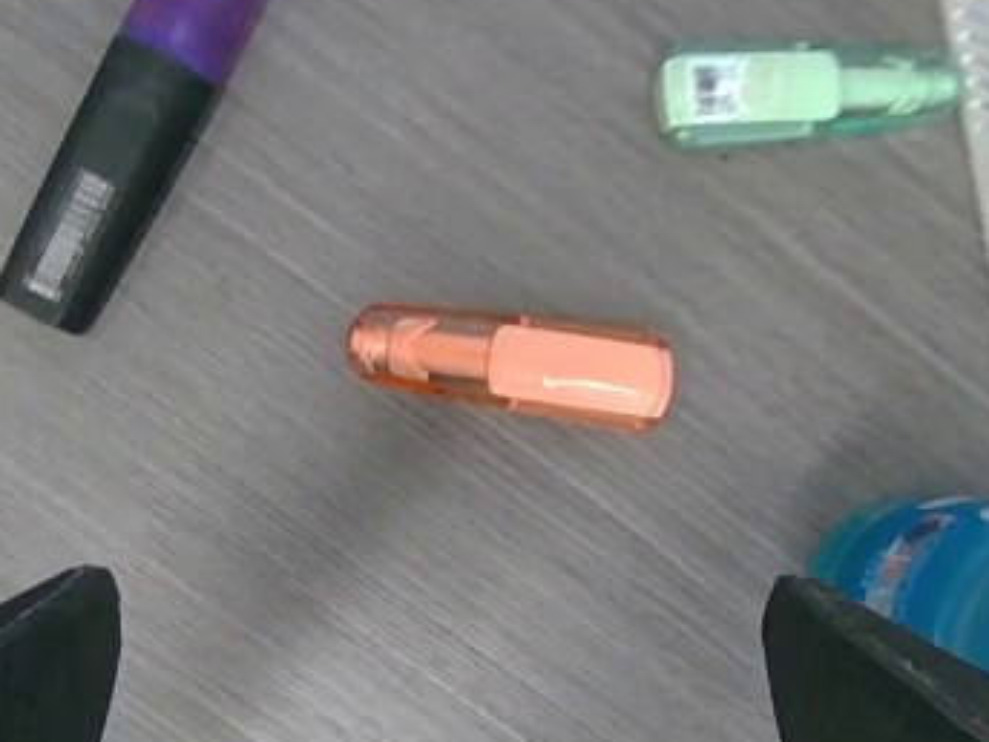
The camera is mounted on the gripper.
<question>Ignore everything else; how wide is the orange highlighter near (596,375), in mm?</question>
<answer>24 mm.</answer>
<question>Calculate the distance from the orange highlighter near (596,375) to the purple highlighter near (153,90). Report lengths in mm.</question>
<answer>131 mm.</answer>
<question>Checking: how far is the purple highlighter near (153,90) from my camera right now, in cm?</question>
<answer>27.6 cm.</answer>
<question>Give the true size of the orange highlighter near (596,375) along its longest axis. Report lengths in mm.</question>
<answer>84 mm.</answer>
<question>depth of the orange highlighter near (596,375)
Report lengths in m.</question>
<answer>0.291 m.</answer>
